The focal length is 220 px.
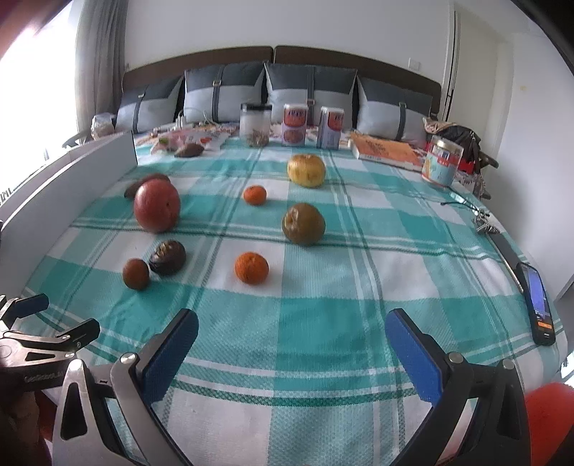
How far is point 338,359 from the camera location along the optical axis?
6.11 inches

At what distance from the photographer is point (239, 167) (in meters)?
0.422

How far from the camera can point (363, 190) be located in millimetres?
381

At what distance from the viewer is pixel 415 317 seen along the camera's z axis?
0.609 feet

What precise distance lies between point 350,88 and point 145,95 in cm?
140.1

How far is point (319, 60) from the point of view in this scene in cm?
105.7

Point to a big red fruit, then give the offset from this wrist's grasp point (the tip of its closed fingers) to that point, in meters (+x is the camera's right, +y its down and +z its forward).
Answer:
(157,205), offset (-0.158, -0.085, 0.095)

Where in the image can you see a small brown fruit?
(135, 274)

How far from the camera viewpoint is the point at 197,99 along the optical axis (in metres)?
1.081

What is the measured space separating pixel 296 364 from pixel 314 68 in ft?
4.915

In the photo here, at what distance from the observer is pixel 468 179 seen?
0.920 meters

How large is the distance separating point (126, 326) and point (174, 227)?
0.149 meters

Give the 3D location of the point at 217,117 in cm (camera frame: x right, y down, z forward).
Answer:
(-45.2, -80.0, 114.6)

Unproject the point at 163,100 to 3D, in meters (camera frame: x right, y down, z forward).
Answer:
(-0.861, -0.995, 1.071)

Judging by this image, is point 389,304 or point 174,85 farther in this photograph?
point 174,85

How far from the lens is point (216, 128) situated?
103.6cm

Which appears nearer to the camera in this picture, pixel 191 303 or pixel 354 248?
pixel 191 303

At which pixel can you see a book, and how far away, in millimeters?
[386, 152], 536 millimeters

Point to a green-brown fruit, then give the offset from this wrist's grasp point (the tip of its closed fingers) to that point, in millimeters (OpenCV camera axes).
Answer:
(303,223), offset (13, -61, 105)

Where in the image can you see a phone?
(538, 303)

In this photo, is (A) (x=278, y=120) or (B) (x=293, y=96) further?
(A) (x=278, y=120)

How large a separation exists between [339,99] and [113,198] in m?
1.311

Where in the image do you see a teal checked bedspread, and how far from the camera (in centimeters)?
[323,305], 19.5 centimeters
